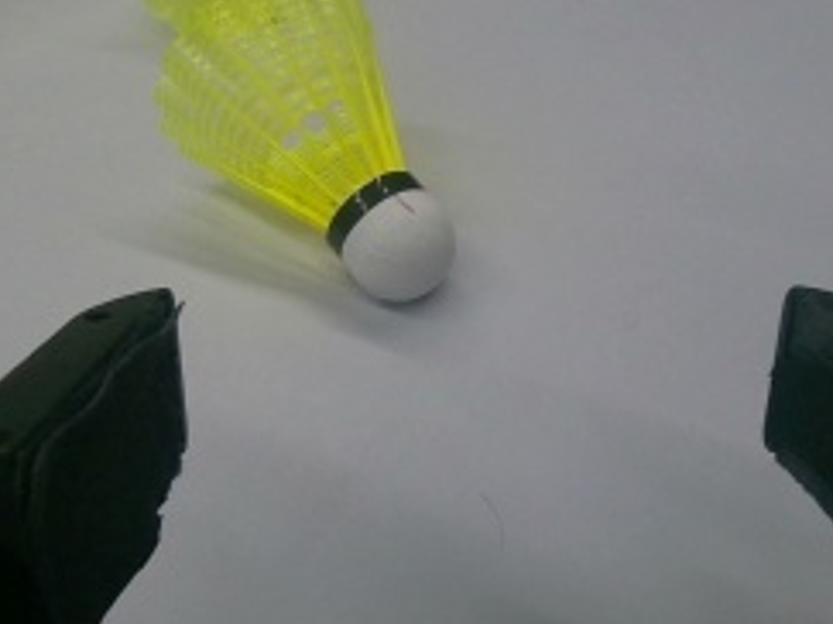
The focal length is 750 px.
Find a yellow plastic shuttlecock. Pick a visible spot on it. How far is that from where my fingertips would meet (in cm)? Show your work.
Where the fingertips would meet: pixel (469, 320), depth ≈ 11.2 cm
Yellow plastic shuttlecock: pixel (272, 94), depth ≈ 17.5 cm
Forward = object depth - fingertip depth = 17.5 - 11.2 = 6.3 cm
Right of the fingertips ≈ -4.1 cm
Down from the fingertips ≈ -4.9 cm
Total distance = √(forward² + right² + down²) = √(6.3² + (-4.1)² + (-4.9)²) = 9.0 cm
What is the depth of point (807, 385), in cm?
8.6
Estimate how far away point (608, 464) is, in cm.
14.6
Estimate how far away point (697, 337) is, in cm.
16.9
